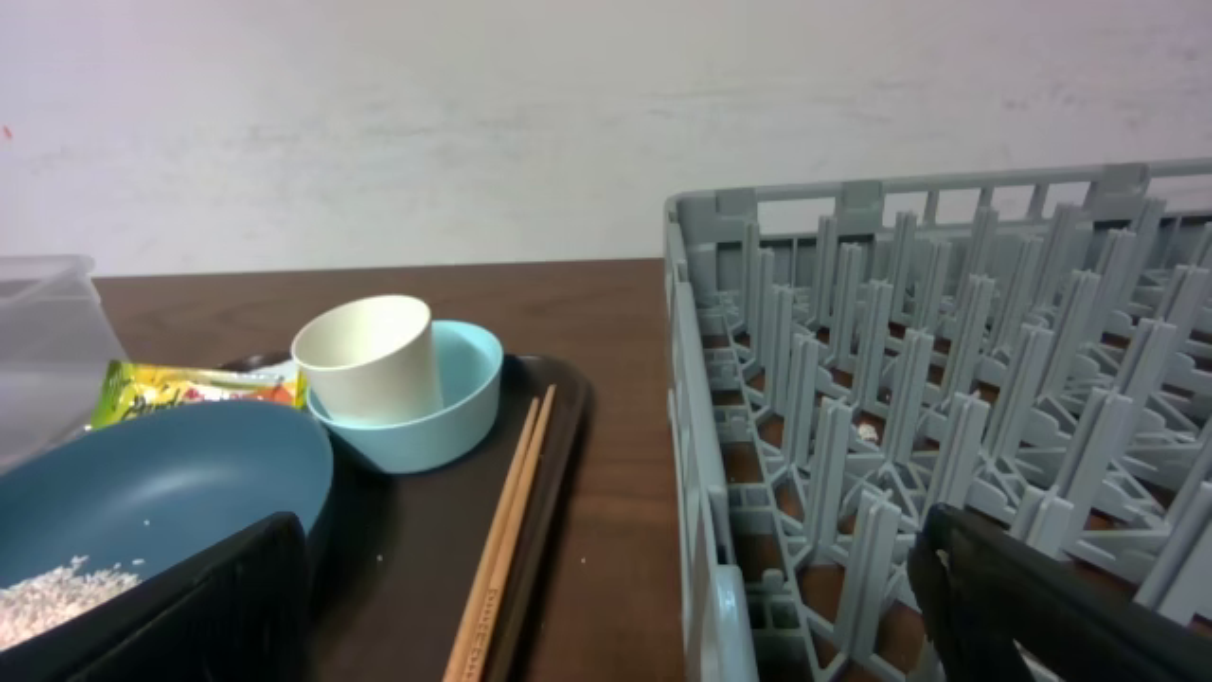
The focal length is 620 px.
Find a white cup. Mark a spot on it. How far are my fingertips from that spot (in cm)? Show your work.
Where the fingertips would meet: at (599, 563), depth: about 9.5 cm
White cup: at (385, 362), depth: about 32.2 cm
Forward = object depth - fingertip depth = 32.2 - 9.5 = 22.7 cm
Right of the fingertips: about -11.3 cm
Down from the fingertips: about -2.2 cm
Distance = sqrt(forward^2 + right^2 + down^2) = sqrt(22.7^2 + (-11.3)^2 + (-2.2)^2) = 25.5 cm
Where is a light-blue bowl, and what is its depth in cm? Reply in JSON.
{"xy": [423, 444], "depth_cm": 34.7}
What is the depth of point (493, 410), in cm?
38.0
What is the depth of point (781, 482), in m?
0.32
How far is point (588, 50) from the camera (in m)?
0.53
